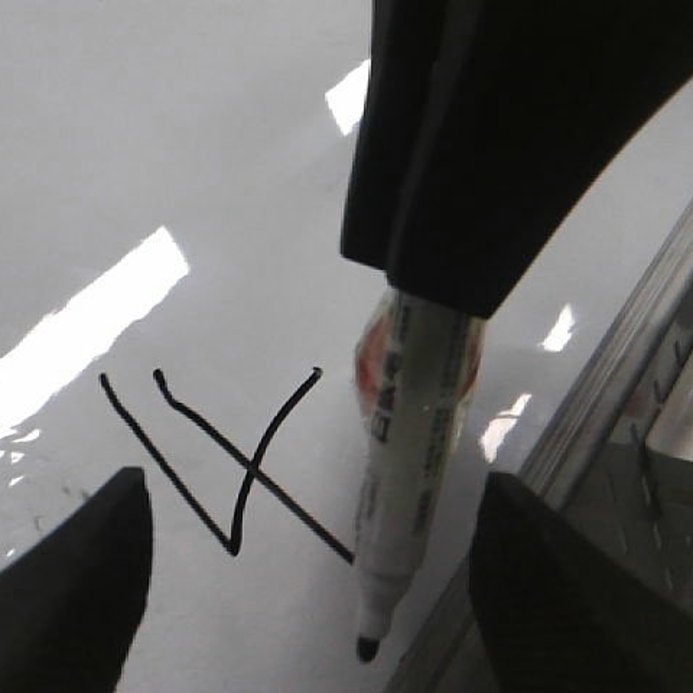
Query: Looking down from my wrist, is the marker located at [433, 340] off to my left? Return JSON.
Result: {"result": false}
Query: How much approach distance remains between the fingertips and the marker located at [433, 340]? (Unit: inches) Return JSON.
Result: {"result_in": 0.9}
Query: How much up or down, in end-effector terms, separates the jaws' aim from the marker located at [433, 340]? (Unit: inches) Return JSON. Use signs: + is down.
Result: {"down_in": -0.9}
